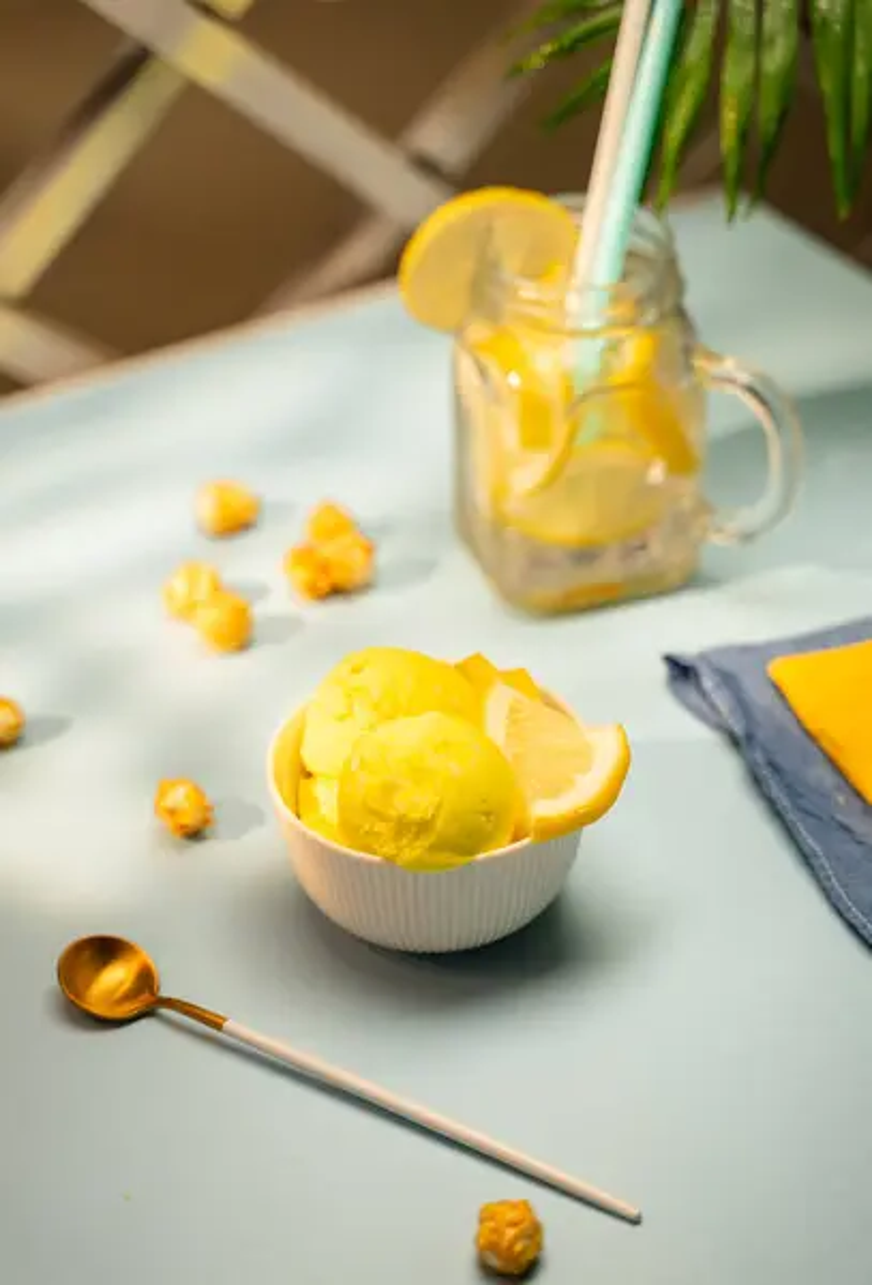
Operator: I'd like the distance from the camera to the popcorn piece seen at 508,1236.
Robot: 27.8 inches
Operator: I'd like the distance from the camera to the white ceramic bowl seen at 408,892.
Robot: 30.3 inches
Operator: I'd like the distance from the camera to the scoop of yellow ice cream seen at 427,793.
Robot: 29.7 inches
